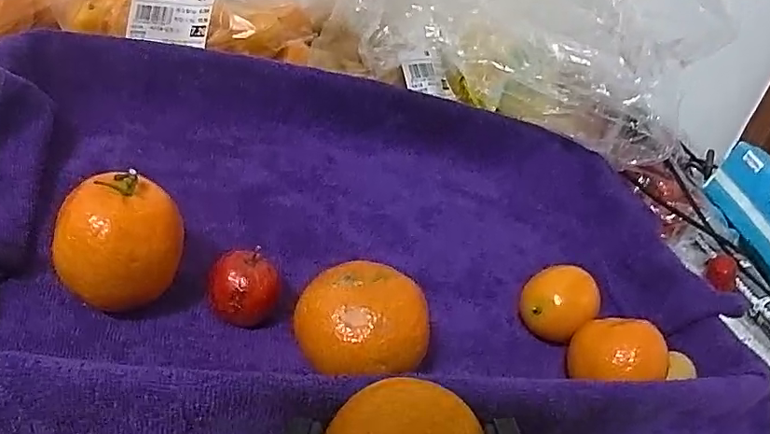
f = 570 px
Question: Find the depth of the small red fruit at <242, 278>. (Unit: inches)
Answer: 7.0 inches.

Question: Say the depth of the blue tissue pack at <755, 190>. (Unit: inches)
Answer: 15.2 inches.

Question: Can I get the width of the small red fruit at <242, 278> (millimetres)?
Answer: 24 millimetres.

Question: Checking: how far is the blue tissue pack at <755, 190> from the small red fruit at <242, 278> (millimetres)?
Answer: 398 millimetres.

